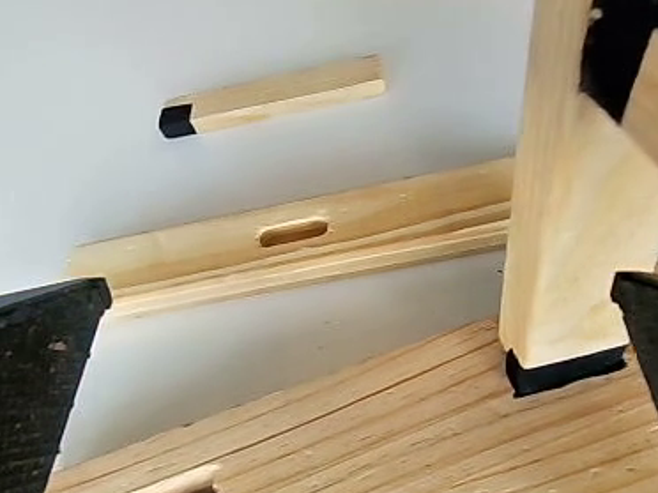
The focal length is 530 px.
nearer item, pixel (204, 214) vs pixel (168, 462)	pixel (168, 462)
nearer item, pixel (549, 174) vs pixel (62, 366)	pixel (62, 366)
nearer item, pixel (204, 253) vs pixel (538, 257)	pixel (538, 257)
